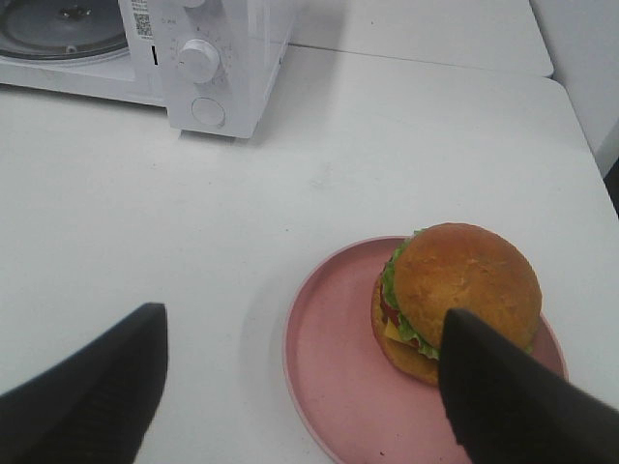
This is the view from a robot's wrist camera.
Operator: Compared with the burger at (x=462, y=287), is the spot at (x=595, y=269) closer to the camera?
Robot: No.
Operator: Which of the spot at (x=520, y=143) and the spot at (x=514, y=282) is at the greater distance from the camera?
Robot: The spot at (x=520, y=143).
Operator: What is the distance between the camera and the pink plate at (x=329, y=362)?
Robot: Approximately 362 millimetres.
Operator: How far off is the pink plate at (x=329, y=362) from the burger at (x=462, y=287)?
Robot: Approximately 126 millimetres.
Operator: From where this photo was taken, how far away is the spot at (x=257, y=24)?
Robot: Approximately 471 millimetres.
